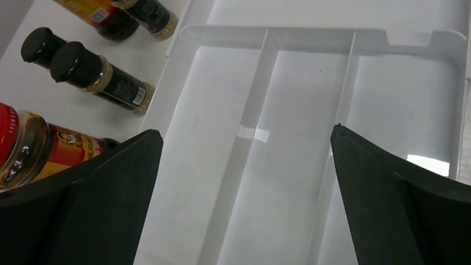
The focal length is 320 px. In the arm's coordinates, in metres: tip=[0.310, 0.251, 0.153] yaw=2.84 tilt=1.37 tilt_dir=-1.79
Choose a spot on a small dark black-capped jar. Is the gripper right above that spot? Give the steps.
Small dark black-capped jar: at (40, 46)
Where the gripper would land: (316, 184)
Offset right in the image ≈ -0.240 m
Offset up in the image ≈ 0.140 m
Image right, in the arm's axes = (cos(yaw), sin(yaw)) = (cos(2.84), sin(2.84)) = (-0.955, 0.297)
Image up, in the arm's axes = (-sin(yaw), cos(yaw)) = (-0.297, -0.955)
Move = offset right * image right + offset up * image up = -0.240 * (-0.955, 0.297) + 0.140 * (-0.297, -0.955) = (0.188, -0.205) m
Goal = tip + move = (0.310, 0.251) + (0.188, -0.205) = (0.498, 0.046) m
Length of the move = sqrt(0.188^2 + (-0.205)^2) = 0.278 m
Lined up (within 0.02 m)? 0.278 >= 0.02, so no
